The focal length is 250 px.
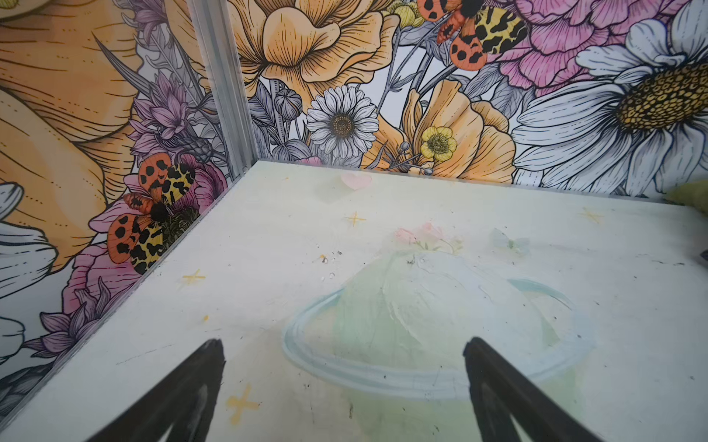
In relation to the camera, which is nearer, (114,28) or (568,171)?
(114,28)

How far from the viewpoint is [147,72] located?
29.8 cm

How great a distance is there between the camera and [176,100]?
1.122ft

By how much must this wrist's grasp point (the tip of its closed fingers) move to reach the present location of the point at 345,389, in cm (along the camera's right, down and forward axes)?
(0.1, 7.3, 9.3)

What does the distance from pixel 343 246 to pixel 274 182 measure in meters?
0.177

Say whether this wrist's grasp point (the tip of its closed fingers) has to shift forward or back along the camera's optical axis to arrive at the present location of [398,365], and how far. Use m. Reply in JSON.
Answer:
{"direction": "forward", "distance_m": 0.106}

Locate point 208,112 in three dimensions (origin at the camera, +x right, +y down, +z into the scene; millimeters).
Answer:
(-222, -154, 406)

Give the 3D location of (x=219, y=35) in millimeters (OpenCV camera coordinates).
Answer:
(-190, -252, 378)

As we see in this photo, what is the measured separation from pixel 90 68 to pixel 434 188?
429mm

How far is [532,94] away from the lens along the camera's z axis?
1.180 ft

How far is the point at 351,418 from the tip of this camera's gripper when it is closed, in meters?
0.116

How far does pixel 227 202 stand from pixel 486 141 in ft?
1.368

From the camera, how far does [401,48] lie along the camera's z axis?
0.360 metres

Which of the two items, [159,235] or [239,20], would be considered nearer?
[159,235]

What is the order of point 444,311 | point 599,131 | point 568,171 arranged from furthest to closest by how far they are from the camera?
point 568,171
point 599,131
point 444,311

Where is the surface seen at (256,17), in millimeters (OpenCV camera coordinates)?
(-133, -274, 372)

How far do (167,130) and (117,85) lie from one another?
0.072 metres

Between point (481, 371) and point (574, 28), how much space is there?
0.425 meters

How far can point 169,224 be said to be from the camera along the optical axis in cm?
35.5

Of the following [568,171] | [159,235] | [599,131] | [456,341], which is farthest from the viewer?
[568,171]

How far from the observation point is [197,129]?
386mm

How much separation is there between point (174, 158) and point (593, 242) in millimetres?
559

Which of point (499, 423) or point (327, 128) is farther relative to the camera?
point (327, 128)

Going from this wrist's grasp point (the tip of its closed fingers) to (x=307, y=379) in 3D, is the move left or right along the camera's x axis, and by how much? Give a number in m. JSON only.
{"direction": "left", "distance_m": 0.029}

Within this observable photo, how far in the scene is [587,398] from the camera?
184 millimetres

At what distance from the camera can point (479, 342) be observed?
90mm

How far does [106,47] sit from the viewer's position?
0.830 feet
